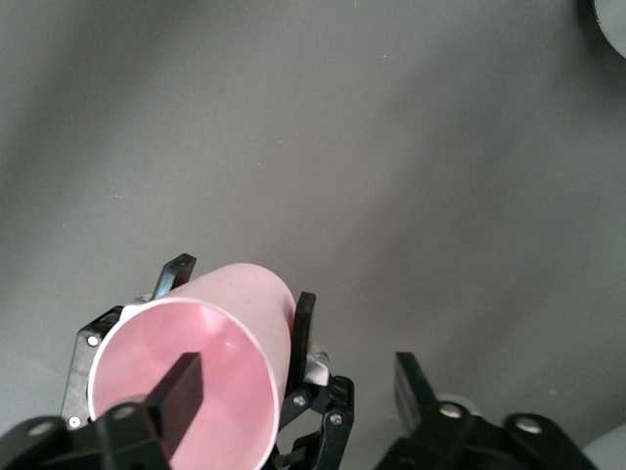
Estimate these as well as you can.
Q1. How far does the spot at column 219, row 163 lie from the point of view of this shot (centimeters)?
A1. 50.8 centimeters.

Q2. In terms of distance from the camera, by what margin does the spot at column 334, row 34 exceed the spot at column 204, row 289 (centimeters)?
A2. 28.2 centimeters.

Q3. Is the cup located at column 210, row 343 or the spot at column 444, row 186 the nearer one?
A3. The cup located at column 210, row 343.

